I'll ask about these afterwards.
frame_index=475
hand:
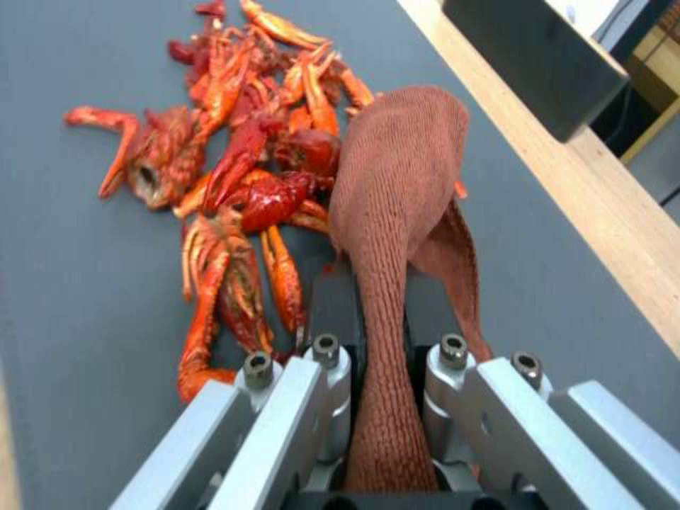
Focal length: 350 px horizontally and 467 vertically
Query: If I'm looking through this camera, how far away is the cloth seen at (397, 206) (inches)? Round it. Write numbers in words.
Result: Five inches.
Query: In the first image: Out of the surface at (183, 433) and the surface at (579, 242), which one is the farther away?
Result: The surface at (579, 242).
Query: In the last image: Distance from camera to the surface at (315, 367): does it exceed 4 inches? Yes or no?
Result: No.
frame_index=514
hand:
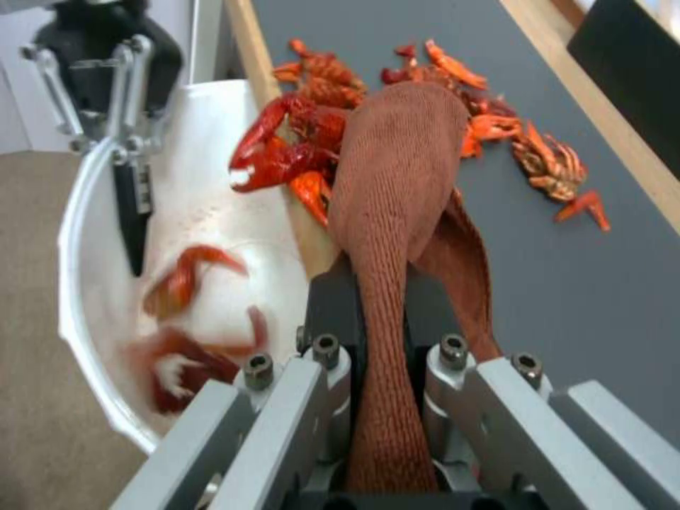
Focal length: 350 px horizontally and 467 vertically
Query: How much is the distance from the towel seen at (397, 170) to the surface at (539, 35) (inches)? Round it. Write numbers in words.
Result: Twenty inches.
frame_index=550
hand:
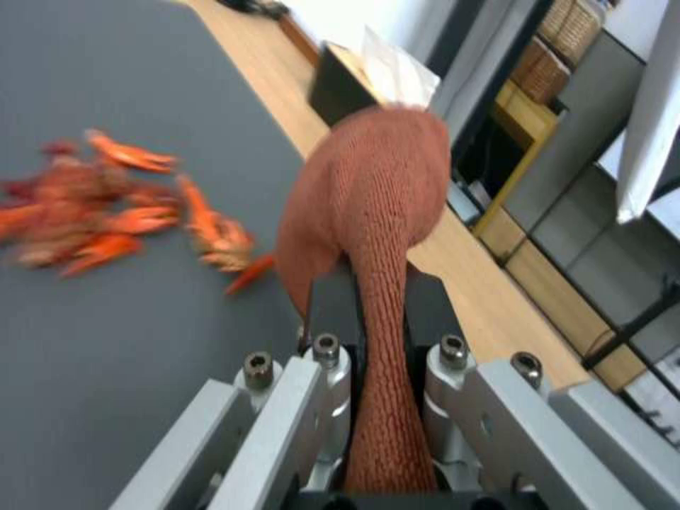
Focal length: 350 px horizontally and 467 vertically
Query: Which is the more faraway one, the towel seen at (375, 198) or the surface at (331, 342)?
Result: The towel seen at (375, 198).
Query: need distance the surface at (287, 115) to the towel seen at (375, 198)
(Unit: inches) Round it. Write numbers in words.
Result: Seventeen inches.
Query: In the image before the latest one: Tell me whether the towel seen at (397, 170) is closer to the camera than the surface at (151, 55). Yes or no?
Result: Yes.
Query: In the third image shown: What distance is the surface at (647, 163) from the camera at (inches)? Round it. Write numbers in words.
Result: Twenty-one inches.
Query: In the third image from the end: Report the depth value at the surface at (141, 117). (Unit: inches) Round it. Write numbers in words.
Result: Seven inches.
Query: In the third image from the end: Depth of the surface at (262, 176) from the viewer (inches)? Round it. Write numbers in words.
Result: Seven inches.
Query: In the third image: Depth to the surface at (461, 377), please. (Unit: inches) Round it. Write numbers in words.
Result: Three inches.
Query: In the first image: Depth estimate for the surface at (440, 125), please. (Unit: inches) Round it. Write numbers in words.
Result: Six inches.
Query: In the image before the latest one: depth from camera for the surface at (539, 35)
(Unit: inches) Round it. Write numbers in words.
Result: Twenty inches.
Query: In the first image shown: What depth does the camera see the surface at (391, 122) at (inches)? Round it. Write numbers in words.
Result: Six inches.
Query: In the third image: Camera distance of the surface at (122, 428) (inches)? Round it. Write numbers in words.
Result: Eight inches.
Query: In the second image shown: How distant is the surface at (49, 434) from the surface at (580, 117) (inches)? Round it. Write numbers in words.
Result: Thirty-nine inches.
